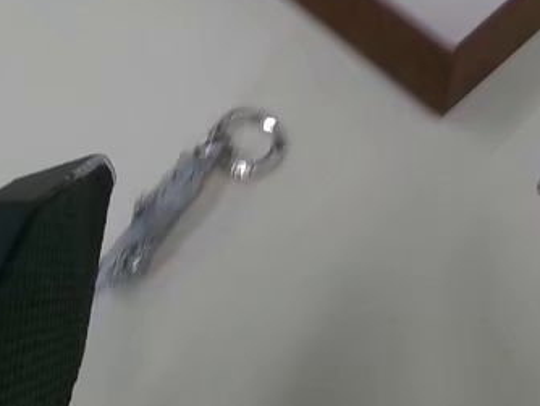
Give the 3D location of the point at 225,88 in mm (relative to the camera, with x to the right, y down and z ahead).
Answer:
(-13, -33, 177)

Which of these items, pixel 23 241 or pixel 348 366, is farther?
pixel 348 366

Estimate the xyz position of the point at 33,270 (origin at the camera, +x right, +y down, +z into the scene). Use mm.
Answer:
(-26, 7, 72)

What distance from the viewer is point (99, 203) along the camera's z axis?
0.098m

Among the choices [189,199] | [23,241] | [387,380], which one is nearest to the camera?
[23,241]

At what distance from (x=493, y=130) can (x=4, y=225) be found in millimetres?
128

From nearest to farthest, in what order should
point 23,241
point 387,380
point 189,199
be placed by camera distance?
point 23,241
point 387,380
point 189,199

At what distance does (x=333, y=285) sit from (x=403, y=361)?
0.080 feet

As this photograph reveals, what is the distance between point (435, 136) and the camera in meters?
0.163

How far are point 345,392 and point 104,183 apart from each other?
0.070m

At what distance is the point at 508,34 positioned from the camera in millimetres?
156

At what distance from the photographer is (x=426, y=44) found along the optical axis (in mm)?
146

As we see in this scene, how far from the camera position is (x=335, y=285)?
0.150 metres

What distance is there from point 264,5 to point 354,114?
48 millimetres

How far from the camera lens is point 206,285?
0.507ft

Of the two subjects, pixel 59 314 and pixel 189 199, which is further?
pixel 189 199

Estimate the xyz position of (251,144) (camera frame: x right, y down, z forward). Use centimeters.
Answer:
(-0.5, -1.6, 16.8)

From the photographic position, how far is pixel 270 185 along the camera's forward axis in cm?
16.3

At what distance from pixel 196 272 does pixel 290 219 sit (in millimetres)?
26

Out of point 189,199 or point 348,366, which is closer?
point 348,366

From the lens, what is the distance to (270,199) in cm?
16.2

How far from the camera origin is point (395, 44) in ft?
0.516

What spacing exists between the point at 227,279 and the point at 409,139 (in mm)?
59
